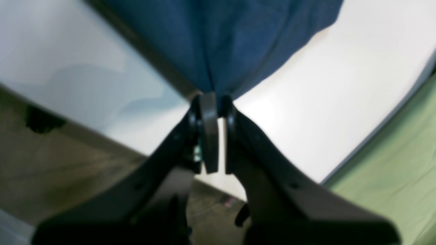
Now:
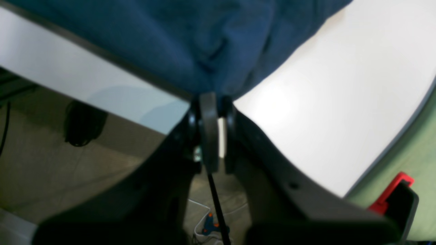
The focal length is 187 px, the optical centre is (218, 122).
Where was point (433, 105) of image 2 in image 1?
[365, 145]
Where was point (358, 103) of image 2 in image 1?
[305, 138]
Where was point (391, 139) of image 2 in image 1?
[330, 169]
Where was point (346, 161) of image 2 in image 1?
hidden
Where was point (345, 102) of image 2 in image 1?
[294, 136]
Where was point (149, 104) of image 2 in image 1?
[119, 120]
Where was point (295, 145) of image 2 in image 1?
hidden
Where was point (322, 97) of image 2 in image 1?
[275, 131]
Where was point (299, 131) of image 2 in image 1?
hidden
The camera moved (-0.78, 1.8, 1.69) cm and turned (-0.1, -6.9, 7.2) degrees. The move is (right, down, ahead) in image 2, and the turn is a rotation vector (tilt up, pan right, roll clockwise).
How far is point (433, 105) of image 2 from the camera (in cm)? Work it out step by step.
In image 1: (365, 145)
Lens distortion: too large to triangulate
Estimated depth ≈ 16.4 cm
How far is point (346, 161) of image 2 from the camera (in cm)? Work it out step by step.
In image 1: hidden, so can't triangulate
Estimated depth ≈ 16.8 cm
